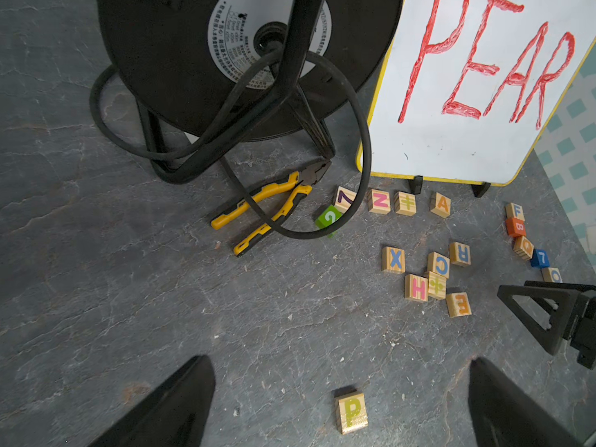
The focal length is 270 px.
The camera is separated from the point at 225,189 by 0.348 metres.
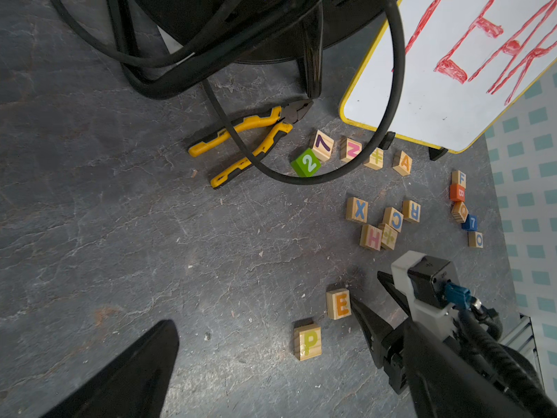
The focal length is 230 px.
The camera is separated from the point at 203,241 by 0.248 metres.
